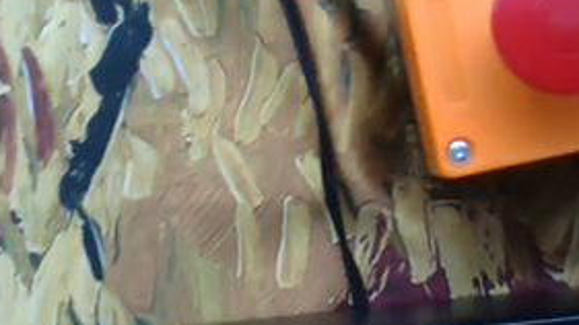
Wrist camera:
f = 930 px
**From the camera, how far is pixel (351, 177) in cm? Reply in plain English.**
It's roughly 31.3cm from the lens.

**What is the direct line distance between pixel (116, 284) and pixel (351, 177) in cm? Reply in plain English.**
Roughly 8.6cm.

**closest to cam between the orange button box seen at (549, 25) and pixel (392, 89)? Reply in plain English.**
The orange button box seen at (549, 25) is closer.

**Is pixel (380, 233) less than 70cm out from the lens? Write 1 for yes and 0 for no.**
1

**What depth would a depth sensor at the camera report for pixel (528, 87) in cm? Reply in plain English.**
It's 23.6cm away.

